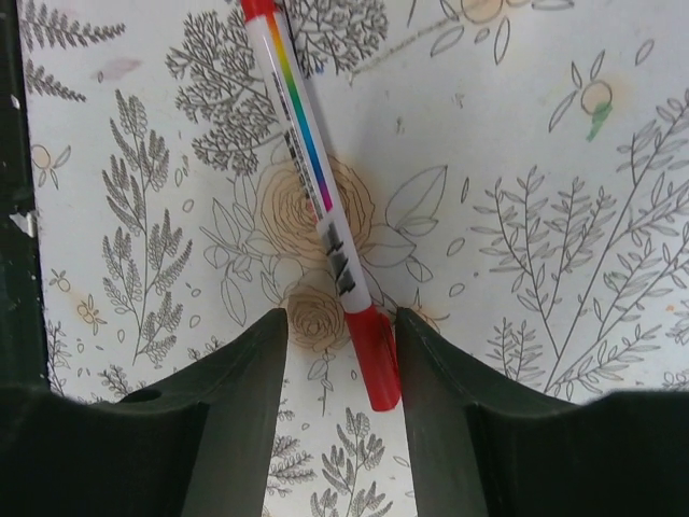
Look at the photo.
the point at (263, 79) z distance from camera: 12 cm
the point at (438, 141) z distance from camera: 13 cm
the point at (248, 424) z distance from camera: 9 cm
